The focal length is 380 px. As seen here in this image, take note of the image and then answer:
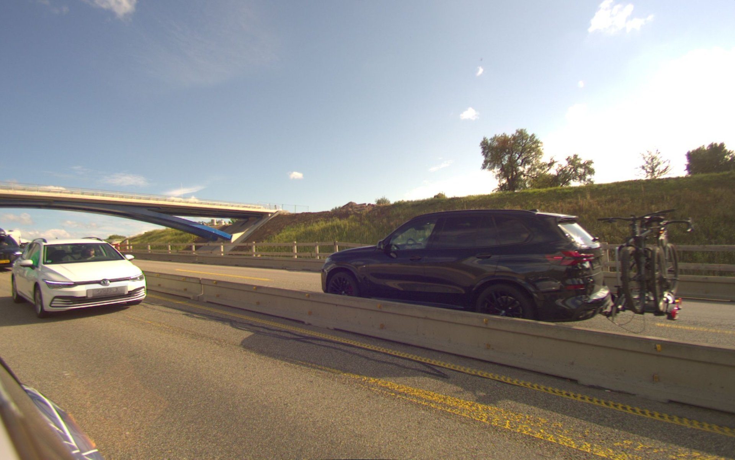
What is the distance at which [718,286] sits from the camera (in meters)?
3.79

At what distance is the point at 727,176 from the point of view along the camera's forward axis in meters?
38.5

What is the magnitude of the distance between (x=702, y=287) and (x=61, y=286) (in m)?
10.0

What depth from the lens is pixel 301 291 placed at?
1016cm

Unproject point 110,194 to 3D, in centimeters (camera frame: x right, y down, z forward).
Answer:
(-3883, -520, 5892)

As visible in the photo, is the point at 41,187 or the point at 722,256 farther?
the point at 41,187

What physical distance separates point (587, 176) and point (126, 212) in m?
71.6

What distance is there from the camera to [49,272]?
7691 mm

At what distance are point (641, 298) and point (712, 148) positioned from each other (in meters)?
57.4

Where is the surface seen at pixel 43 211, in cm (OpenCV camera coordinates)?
(-4983, -270, 5967)

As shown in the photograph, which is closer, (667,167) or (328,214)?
(667,167)

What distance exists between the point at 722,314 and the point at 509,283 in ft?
6.68

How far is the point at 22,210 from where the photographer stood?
57.9 m

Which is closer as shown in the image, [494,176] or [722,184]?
[722,184]

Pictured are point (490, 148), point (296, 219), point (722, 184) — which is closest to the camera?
point (722, 184)

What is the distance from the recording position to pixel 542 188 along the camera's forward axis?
57743 millimetres

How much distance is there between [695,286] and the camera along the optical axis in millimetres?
3828

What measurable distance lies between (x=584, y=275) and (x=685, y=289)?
0.90m

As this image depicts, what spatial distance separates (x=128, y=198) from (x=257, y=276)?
57.9 m

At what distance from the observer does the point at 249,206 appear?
259 feet

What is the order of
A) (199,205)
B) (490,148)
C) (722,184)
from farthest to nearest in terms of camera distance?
(199,205) > (490,148) > (722,184)

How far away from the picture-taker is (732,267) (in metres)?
3.70

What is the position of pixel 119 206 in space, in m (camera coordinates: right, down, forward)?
(-39.16, -3.49, 61.77)
